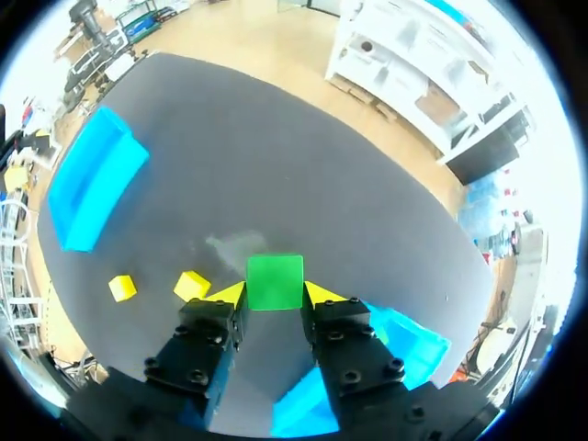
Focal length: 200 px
Operator: Not the length, the width: how wide is the green cube at 275,277? (in cm) Round it. Answer in JSON.
Robot: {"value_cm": 3}
Operator: How much distance separates the camera from the green cube at 275,277? (in cm) Round it. Answer in JSON.
Robot: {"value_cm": 9}
